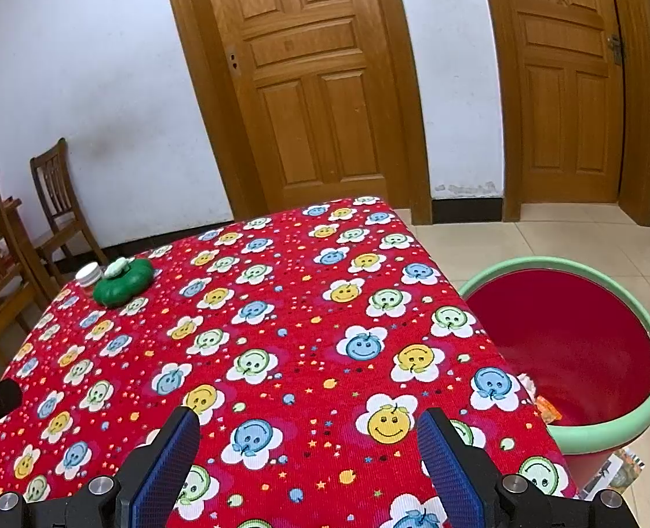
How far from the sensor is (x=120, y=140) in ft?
5.36

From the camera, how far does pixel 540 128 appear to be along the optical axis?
1.50 m

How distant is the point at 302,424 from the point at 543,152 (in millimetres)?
1914

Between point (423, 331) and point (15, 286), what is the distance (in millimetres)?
1621

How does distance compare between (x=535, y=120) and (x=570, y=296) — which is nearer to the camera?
(x=570, y=296)

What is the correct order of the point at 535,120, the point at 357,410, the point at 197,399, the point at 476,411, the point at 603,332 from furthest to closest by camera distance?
the point at 535,120
the point at 603,332
the point at 197,399
the point at 357,410
the point at 476,411

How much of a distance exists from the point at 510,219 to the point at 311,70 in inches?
46.48

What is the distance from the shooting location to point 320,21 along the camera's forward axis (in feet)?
4.65

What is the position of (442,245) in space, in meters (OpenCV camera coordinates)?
(0.502, -0.089, 1.486)

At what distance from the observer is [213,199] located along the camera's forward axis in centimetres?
177.5

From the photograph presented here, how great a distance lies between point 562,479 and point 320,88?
5.781ft

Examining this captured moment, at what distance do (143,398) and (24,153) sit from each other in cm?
250.7

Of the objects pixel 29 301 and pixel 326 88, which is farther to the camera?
pixel 326 88

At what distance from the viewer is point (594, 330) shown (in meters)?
0.33

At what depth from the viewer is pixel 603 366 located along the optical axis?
1.051 ft

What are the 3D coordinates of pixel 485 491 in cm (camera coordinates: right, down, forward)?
(3.8, 5.1, 6.5)

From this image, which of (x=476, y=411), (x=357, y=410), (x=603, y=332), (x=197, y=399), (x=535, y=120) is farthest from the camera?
(x=535, y=120)

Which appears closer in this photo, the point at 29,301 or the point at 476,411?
the point at 476,411

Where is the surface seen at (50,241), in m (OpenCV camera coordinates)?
(-1.512, -0.189, 1.570)

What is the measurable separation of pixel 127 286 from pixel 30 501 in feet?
0.95

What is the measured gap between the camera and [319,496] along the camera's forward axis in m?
0.16

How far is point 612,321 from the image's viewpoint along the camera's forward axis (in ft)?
0.99

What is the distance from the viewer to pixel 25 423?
244 mm
